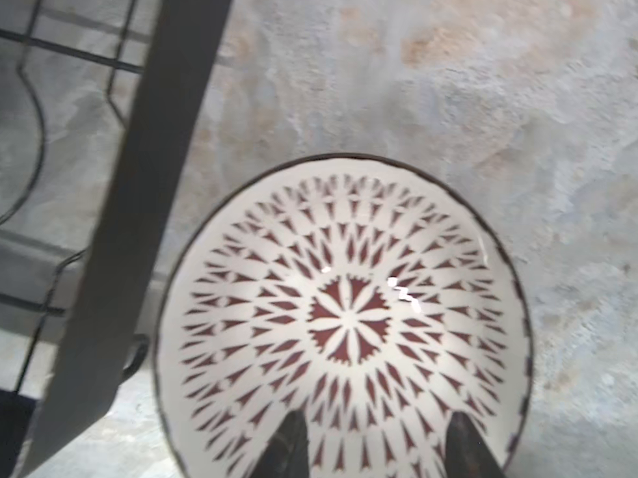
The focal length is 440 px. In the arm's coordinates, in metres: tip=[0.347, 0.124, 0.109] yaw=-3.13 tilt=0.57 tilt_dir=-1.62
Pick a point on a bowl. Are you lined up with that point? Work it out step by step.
Bowl: pixel (345, 338)
Going straight down, the gripper lands at: (376, 344)
Gap right in the image ≈ -0.013 m
Gap up in the image ≈ 0.002 m
Image right, in the arm's axes = (cos(yaw), sin(yaw)) = (cos(-3.13), sin(-3.13)) = (-1.000, -0.012)
Image up, in the arm's axes = (-sin(yaw), cos(yaw)) = (0.012, -1.000)
Move = gap right · image right + gap up · image up = -0.013 · (-1.000, -0.012) + 0.002 · (0.012, -1.000) = (0.013, -0.002) m
Target = tip + move = (0.347, 0.124) + (0.013, -0.002) = (0.360, 0.122) m
Distance to move = √(0.013² + (-0.002)²) = 0.013 m
Lined up (within 0.02 m)? 0.013 < 0.02, so yes
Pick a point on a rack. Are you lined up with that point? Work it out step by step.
Rack: pixel (162, 134)
Going straight down, the gripper lands at: (376, 344)
Gap right in the image ≈ -0.077 m
Gap up in the image ≈ 0.074 m
Image right, in the arm's axes = (cos(yaw), sin(yaw)) = (cos(-3.13), sin(-3.13)) = (-1.000, -0.012)
Image up, in the arm's axes = (-sin(yaw), cos(yaw)) = (0.012, -1.000)
Move = gap right · image right + gap up · image up = -0.077 · (-1.000, -0.012) + 0.074 · (0.012, -1.000) = (0.078, -0.073) m
Target = tip + move = (0.347, 0.124) + (0.078, -0.073) = (0.425, 0.051) m
Distance to move = √(0.078² + (-0.073)²) = 0.107 m
Lined up (within 0.02 m)? 0.107 ≥ 0.02, so no
